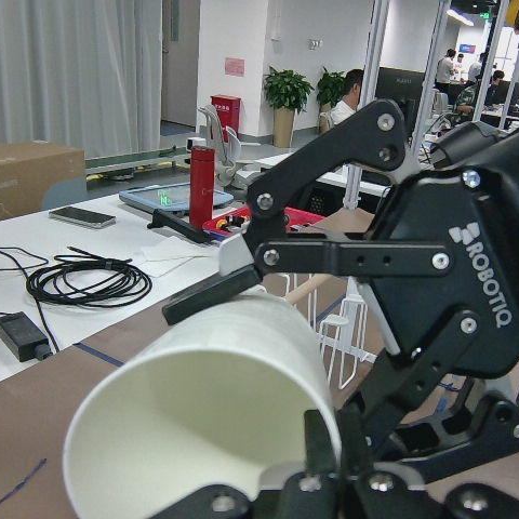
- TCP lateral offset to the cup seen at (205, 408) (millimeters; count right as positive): -52
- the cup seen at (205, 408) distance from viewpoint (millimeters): 206
